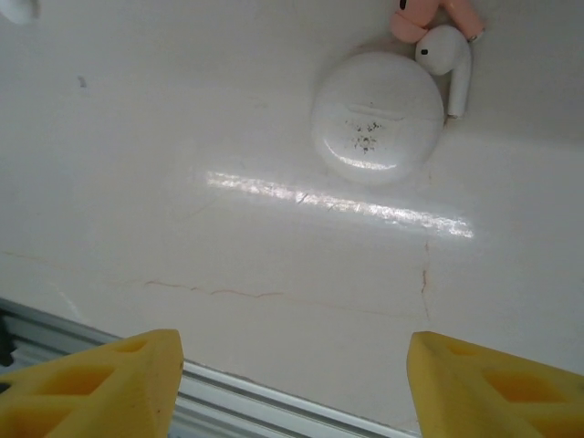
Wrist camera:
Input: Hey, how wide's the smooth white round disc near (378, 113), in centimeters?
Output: 5.1 centimeters
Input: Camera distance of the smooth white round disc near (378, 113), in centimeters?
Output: 14.2 centimeters
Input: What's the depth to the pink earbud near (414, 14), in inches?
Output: 4.6 inches
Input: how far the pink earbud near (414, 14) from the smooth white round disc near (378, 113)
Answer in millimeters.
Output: 36 millimeters
